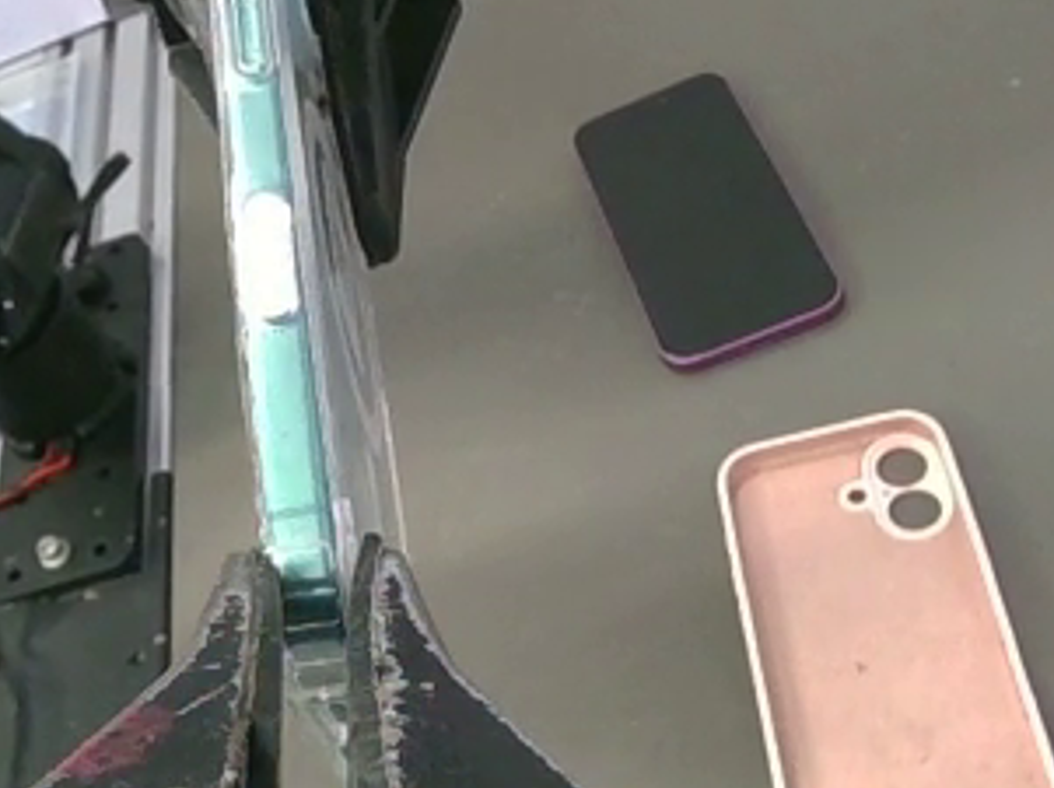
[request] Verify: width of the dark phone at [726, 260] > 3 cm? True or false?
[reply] True.
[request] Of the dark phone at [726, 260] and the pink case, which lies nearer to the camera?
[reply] The pink case.
